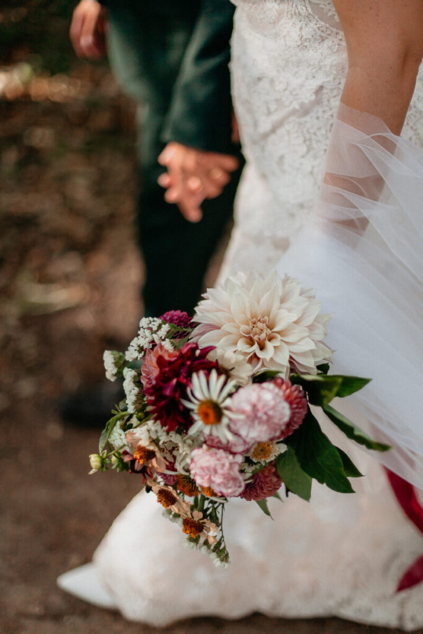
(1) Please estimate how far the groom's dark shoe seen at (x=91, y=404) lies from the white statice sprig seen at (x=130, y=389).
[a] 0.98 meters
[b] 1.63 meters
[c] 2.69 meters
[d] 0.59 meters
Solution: [a]
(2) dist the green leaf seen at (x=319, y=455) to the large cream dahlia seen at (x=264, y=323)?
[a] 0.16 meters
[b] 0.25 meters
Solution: [a]
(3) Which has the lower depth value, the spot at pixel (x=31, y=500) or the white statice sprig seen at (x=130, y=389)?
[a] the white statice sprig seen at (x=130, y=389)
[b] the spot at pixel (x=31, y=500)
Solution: [a]
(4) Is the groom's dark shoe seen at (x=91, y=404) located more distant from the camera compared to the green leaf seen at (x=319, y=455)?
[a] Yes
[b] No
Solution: [a]
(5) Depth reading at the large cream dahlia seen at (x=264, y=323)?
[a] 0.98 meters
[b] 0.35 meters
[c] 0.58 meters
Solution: [a]
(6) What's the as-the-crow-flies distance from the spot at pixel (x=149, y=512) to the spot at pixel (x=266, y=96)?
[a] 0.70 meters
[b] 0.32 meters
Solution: [a]
